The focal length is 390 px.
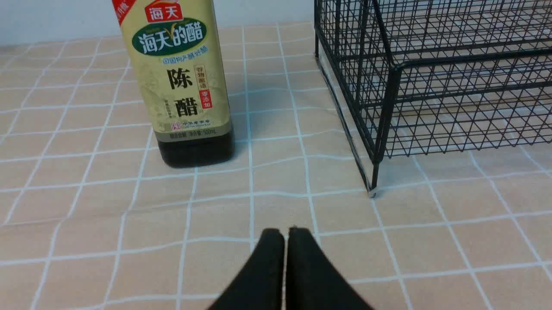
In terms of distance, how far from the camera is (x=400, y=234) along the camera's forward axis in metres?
0.275

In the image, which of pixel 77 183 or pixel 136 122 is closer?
pixel 77 183

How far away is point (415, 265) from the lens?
25.6cm

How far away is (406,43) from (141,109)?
318mm

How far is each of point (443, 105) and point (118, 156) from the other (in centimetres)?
31.2

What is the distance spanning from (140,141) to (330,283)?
0.315 metres

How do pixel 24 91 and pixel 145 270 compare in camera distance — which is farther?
pixel 24 91

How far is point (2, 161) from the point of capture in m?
0.348

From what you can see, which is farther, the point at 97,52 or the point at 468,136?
the point at 97,52

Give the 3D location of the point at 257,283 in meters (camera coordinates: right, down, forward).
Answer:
(-0.004, 0.026, 0.082)

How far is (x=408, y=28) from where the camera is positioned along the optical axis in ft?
1.716

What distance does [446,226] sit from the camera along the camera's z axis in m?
0.279

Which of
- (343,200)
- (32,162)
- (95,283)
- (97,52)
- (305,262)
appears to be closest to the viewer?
(305,262)

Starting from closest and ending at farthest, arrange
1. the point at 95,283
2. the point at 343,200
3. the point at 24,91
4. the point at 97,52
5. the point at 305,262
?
the point at 305,262 < the point at 95,283 < the point at 343,200 < the point at 24,91 < the point at 97,52

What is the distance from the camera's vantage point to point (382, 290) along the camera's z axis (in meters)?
0.243

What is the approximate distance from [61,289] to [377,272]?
7.99 inches

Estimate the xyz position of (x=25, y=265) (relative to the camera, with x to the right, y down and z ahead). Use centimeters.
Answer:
(-17.1, 7.2, 26.5)

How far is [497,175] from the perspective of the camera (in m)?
0.316

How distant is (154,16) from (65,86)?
26.1cm

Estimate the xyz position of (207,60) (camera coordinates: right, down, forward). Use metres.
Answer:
(-0.048, -0.068, 0.266)

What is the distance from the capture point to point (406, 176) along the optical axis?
0.318m

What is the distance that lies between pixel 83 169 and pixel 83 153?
0.078 feet

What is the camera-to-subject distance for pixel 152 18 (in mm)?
239
